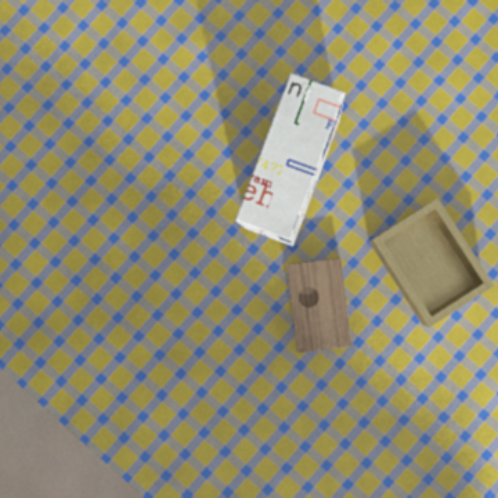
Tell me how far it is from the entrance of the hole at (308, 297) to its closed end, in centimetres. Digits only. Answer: 0.4
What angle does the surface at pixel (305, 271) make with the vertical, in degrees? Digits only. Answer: 90
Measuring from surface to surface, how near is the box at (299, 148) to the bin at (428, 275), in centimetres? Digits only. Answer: 5.4
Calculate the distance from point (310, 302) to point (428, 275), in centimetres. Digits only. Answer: 9.2
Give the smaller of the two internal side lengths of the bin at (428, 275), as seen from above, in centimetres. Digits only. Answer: 4.5
